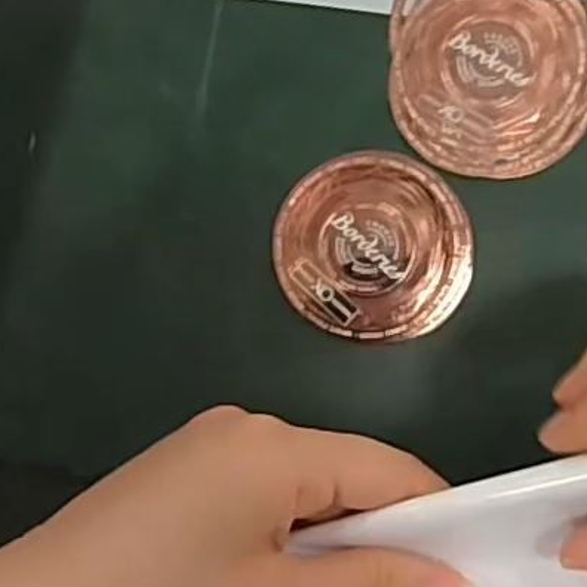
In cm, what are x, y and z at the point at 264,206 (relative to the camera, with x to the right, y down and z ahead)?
(-1.0, -2.9, 28.7)

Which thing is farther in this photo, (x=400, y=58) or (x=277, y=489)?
(x=400, y=58)

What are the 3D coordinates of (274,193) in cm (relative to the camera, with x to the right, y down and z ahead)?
(-0.6, -3.4, 28.7)

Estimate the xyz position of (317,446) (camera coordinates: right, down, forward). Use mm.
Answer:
(6, 39, 214)

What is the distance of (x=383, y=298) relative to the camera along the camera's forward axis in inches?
11.16

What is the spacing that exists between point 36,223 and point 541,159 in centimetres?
17.3

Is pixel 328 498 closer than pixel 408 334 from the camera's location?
Yes

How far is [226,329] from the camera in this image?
287 mm

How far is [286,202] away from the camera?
28.5cm

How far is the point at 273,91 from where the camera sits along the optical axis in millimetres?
291

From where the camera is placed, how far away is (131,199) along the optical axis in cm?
29.1

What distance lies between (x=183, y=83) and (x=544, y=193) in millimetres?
127

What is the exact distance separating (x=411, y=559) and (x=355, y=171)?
0.413 feet

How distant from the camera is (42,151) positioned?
0.29 meters

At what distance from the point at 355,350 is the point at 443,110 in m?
0.09

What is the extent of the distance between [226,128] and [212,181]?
0.02 m

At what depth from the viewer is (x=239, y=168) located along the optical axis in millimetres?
289

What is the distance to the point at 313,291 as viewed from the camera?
0.28m

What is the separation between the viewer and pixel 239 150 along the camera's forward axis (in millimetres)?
289

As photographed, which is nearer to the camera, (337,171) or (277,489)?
(277,489)

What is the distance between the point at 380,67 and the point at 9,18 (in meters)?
0.13
